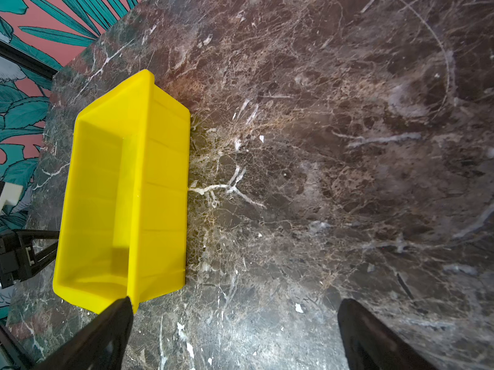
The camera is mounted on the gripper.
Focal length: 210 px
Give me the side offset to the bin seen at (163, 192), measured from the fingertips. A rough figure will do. Left by 0.08 metres
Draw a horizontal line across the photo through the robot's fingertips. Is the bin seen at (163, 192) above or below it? Above
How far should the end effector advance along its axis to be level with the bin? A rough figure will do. 0.14 metres
